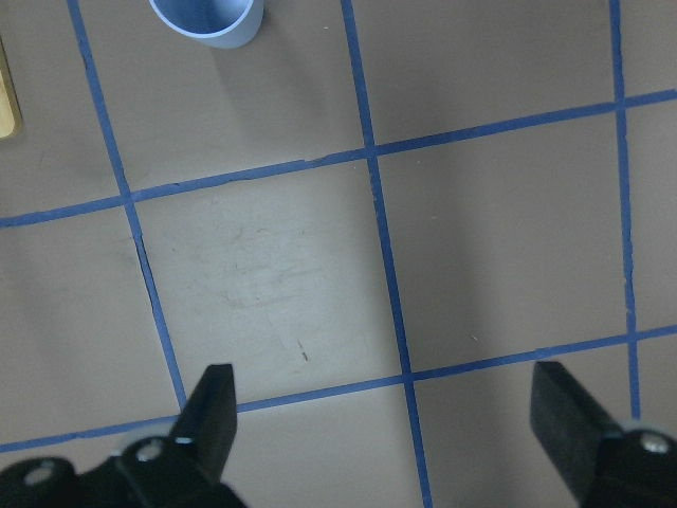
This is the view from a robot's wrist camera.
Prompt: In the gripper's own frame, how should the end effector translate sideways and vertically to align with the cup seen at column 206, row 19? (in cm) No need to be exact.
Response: left by 14 centimeters and up by 18 centimeters

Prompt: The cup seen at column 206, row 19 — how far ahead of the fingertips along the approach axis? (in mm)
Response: 321 millimeters

